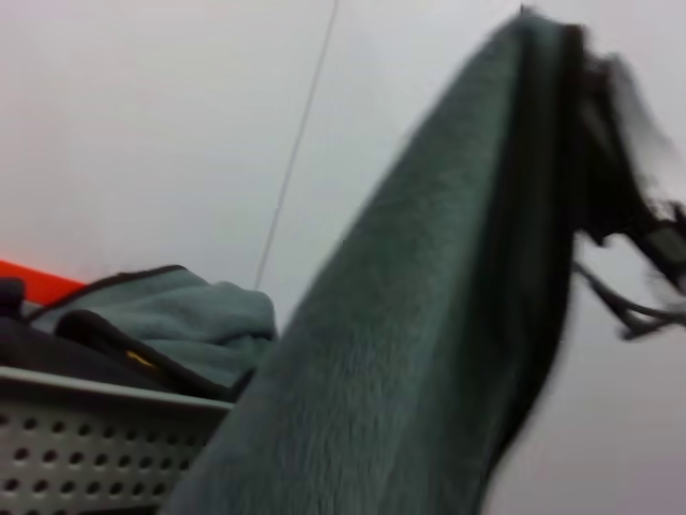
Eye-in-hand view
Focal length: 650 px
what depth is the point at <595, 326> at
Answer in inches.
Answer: ~34.2 inches
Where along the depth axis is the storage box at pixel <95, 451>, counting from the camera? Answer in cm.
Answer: ~23.9 centimetres
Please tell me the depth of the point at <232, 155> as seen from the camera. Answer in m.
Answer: ~0.632 metres
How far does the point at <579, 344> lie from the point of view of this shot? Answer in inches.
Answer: ~34.3 inches
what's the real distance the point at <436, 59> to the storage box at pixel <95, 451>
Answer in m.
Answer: ~0.762 metres
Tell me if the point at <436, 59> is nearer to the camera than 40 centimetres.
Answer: no
